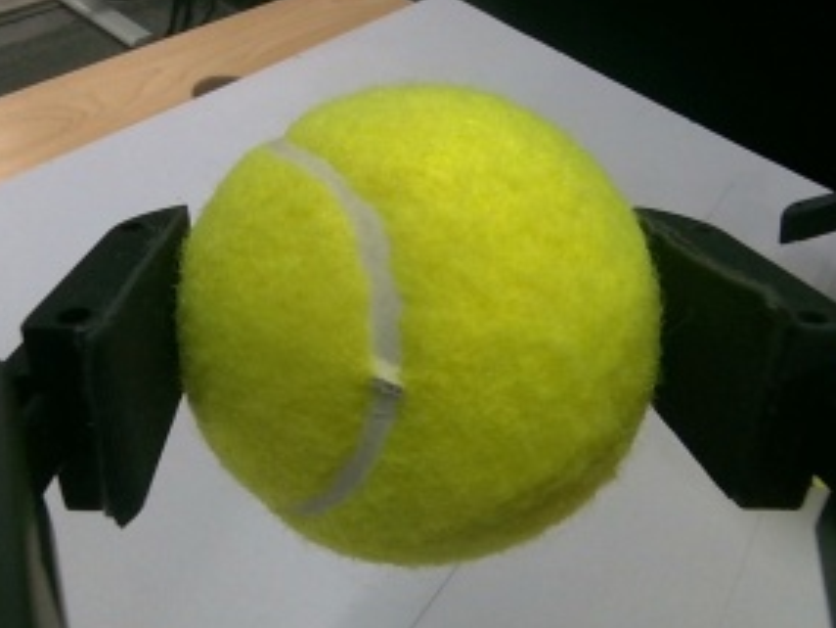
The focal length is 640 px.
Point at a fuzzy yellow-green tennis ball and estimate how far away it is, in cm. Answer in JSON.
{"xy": [420, 306], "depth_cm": 7.3}
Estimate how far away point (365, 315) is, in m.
0.074
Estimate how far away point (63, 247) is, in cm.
31.9
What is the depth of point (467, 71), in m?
0.501
